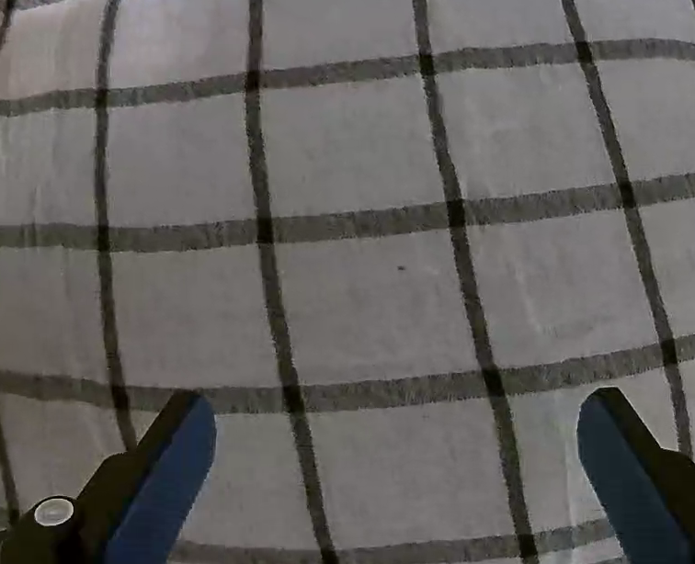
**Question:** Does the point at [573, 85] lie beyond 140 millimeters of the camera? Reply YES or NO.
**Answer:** YES

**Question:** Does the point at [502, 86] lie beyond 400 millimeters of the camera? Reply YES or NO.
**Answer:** NO

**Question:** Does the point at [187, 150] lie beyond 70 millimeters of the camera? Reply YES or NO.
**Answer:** YES

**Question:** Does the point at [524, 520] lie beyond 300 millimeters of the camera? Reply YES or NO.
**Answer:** NO

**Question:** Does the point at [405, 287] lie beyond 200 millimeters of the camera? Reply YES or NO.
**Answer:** NO

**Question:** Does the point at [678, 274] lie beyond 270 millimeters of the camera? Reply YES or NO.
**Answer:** NO

